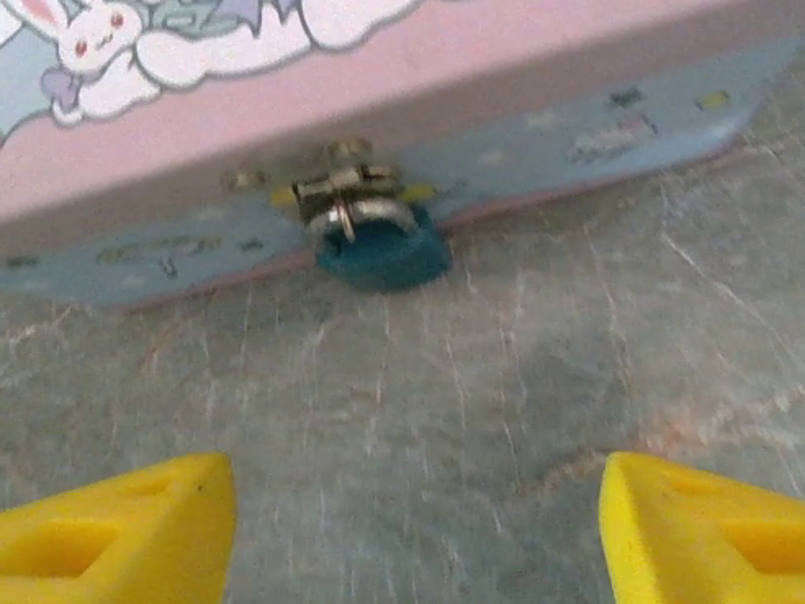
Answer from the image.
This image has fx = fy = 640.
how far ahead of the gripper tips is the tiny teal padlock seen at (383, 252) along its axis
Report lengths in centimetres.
4.6 cm
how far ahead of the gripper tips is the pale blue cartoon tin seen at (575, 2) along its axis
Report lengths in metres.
0.015 m
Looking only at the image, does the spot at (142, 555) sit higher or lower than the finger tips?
lower
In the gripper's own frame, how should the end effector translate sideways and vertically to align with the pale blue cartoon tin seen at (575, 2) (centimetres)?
right 1.9 cm; up 6.5 cm
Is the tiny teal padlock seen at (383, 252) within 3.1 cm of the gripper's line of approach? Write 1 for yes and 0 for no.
1
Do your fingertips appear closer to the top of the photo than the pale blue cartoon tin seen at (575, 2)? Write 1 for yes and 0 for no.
0
